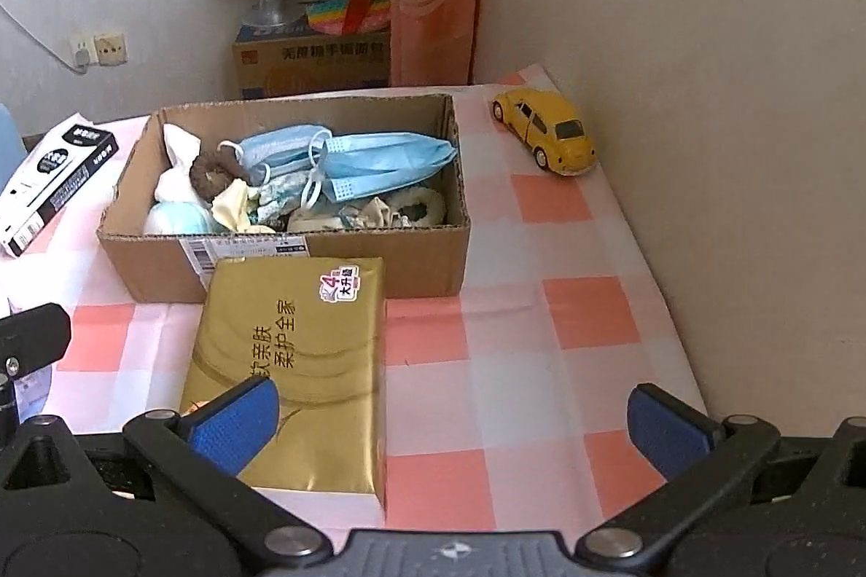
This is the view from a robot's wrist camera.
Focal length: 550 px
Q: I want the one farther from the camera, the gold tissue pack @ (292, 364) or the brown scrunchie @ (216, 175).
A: brown scrunchie
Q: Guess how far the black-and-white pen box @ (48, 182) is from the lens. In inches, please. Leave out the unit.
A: 15.1
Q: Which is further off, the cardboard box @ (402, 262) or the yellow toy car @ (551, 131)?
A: yellow toy car
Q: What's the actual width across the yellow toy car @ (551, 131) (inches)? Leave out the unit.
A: 2.1
